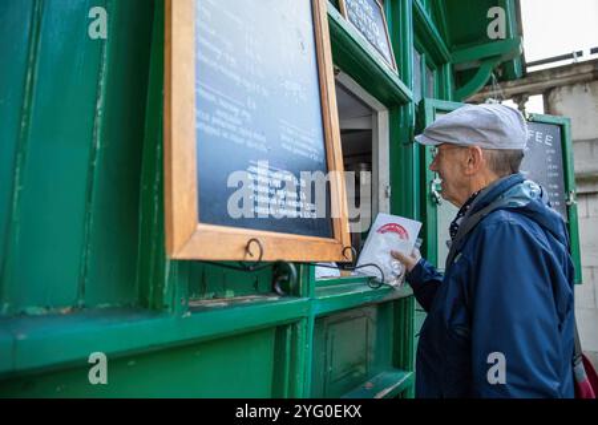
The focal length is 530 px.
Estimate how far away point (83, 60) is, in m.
0.966
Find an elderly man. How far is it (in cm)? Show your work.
Location: (493, 270)
Opposite edges: (483, 105), (501, 395)
Apparent size = √((501 − 483)² + (395 − 105)²) = 291 px
Actual size ≈ 66.4 cm
Depth = focal length × actual size / apparent size = 530 × 66.4 / 291 = 120.9 cm
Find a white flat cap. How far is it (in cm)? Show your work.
Location: (479, 128)
Opposite edges: (416, 137), (526, 125)
Apparent size = √((526 − 416)² + (137 − 125)²) = 111 px
Actual size ≈ 30.1 cm
Depth = focal length × actual size / apparent size = 530 × 30.1 / 111 = 143.7 cm
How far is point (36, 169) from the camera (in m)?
0.897
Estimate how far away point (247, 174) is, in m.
1.059
